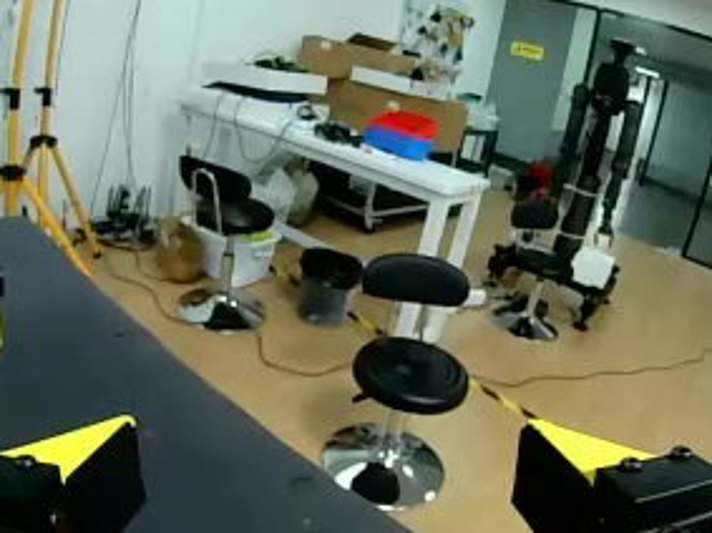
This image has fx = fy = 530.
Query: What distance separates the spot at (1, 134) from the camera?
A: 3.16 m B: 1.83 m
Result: B
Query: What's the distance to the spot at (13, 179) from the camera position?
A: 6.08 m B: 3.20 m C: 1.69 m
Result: C
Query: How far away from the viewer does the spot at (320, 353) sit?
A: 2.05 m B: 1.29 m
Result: A
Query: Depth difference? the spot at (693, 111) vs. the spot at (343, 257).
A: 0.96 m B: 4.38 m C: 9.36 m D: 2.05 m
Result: D
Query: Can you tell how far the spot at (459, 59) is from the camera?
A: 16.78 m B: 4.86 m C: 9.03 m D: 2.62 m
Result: B
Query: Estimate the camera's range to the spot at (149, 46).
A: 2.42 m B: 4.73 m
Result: A
